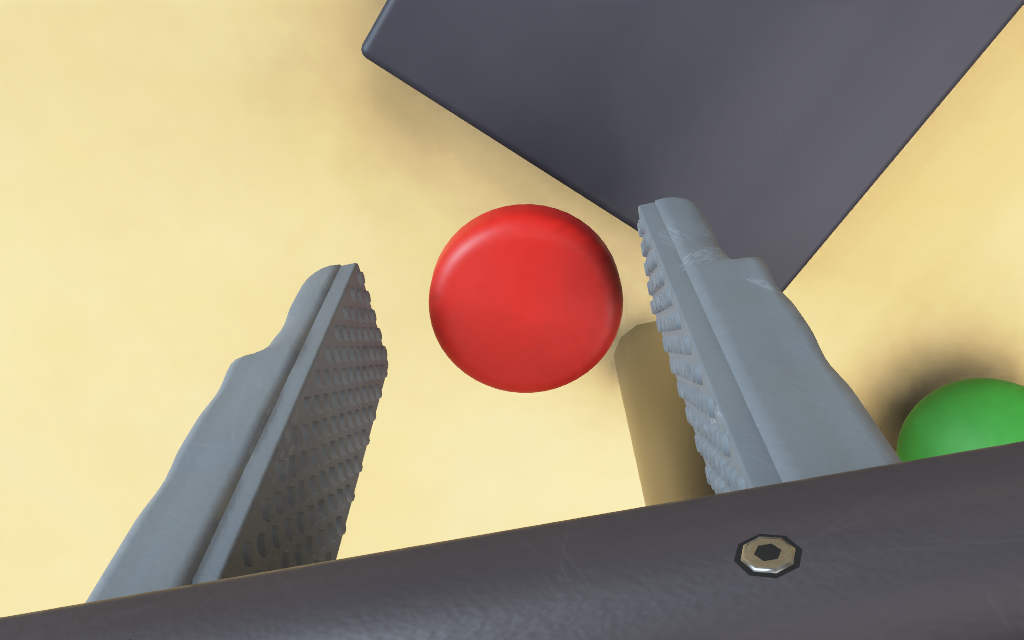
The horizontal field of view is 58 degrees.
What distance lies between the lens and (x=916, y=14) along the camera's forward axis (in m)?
0.188

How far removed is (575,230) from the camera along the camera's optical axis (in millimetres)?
181

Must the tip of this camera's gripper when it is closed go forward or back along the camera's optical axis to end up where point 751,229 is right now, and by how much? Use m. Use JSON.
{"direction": "forward", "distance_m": 0.022}

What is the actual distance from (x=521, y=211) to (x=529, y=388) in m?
0.038

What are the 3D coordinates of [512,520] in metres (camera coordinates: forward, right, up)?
(0.302, 0.000, -0.066)

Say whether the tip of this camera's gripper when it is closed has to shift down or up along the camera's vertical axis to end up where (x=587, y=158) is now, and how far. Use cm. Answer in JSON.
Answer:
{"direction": "up", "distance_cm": 2.9}

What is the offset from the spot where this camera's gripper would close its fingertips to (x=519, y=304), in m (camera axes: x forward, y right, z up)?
(0.000, 0.002, -0.003)

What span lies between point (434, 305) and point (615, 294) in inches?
1.44

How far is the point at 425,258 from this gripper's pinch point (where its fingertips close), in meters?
0.083

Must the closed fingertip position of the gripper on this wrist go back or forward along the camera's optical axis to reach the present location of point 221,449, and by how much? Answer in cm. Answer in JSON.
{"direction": "back", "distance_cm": 6.3}

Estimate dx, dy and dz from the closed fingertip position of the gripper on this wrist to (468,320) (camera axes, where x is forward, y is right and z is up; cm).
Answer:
(0.1, -0.8, -0.7)

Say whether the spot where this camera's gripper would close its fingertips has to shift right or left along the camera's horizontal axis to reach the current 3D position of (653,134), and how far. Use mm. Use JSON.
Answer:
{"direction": "right", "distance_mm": 31}

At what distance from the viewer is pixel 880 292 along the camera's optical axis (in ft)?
0.880

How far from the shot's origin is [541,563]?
72 millimetres

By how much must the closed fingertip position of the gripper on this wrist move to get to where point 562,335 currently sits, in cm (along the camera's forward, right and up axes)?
(0.2, 1.1, -1.0)

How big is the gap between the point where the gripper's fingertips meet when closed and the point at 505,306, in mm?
4

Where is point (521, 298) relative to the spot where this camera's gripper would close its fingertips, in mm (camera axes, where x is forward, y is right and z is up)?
(-1, 3, -2)

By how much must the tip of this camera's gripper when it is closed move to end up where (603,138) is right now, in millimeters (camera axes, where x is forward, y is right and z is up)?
(13, 21, 33)

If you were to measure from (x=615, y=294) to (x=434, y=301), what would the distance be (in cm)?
3.6

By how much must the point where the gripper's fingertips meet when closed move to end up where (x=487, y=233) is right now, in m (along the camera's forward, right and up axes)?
(-0.006, -0.004, 0.010)
